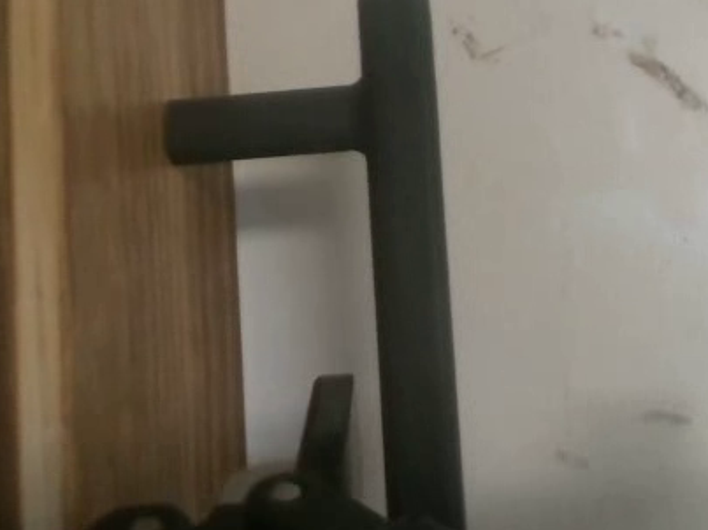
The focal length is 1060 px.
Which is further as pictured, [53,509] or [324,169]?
[324,169]

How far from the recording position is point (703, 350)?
0.858 ft

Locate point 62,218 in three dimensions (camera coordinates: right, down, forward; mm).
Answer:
(-45, -7, 165)

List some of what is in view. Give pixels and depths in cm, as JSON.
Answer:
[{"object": "bar", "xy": [399, 251], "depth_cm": 20.1}]

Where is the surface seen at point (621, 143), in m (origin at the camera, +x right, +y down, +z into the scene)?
(0.068, -0.031, 0.267)

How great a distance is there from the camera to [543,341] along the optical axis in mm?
267

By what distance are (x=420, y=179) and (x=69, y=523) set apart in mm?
87

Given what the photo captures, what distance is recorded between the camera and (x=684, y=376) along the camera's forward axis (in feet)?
0.860

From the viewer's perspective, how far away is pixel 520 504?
267mm

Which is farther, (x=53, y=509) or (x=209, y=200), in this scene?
(x=209, y=200)

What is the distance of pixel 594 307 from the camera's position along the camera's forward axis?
0.266m

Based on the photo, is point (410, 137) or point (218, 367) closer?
point (410, 137)

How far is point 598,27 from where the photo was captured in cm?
26.9

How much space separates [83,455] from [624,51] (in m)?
0.171

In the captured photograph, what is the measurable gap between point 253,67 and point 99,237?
4.50 inches

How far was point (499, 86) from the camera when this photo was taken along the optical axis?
0.891 ft

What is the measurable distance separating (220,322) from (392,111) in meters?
0.075

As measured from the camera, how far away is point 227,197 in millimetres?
267
